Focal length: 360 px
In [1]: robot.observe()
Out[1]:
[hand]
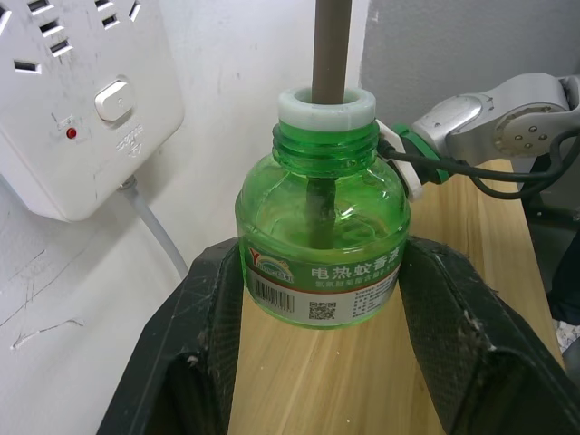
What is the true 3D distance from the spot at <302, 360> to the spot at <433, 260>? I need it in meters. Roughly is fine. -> 0.24 m
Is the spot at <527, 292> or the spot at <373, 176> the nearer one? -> the spot at <373, 176>
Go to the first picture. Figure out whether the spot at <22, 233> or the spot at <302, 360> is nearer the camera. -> the spot at <22, 233>
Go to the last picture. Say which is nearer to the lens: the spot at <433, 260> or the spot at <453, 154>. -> the spot at <433, 260>
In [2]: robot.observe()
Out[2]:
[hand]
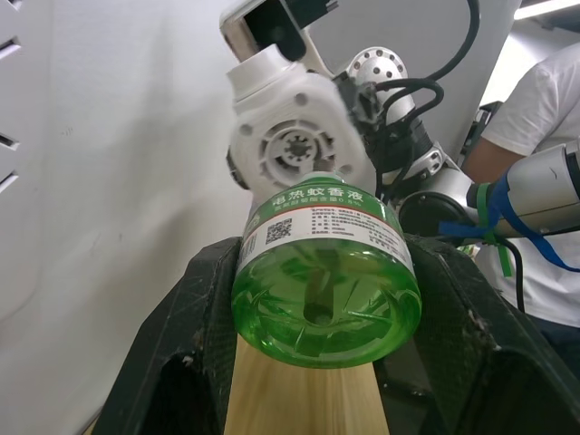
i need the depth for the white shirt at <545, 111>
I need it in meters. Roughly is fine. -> 0.74 m
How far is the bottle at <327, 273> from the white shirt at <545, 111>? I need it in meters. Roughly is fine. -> 0.88 m
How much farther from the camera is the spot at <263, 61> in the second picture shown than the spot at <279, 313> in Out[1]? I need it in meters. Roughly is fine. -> 0.07 m
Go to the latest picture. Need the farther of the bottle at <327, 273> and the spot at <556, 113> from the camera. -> the spot at <556, 113>
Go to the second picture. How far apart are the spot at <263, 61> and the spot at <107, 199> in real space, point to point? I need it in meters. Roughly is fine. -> 0.14 m
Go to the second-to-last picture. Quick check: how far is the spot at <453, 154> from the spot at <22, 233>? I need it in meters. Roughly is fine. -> 0.30 m
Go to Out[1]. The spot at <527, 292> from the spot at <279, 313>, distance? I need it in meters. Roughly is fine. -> 0.34 m
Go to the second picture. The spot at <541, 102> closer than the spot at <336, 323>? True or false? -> false
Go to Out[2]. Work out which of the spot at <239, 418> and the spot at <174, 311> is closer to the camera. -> the spot at <174, 311>
